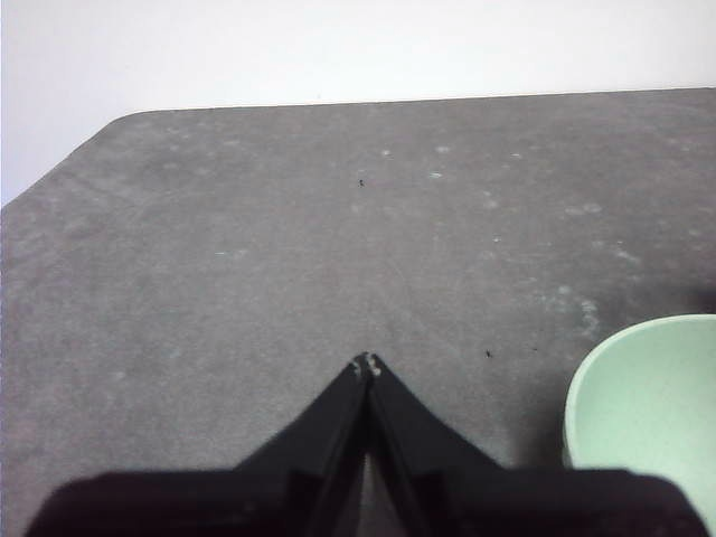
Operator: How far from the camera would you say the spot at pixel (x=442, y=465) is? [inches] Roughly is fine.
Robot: Roughly 3 inches.
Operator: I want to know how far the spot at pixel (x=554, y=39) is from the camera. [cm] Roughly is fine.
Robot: The camera is 72 centimeters from the spot at pixel (x=554, y=39).
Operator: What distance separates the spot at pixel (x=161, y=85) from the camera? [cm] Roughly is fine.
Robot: Depth: 74 centimeters.
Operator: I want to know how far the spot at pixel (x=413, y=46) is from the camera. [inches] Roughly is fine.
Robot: 28 inches or so.
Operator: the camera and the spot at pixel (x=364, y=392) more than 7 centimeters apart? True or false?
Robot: true
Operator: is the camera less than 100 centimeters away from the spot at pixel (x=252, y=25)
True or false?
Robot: true
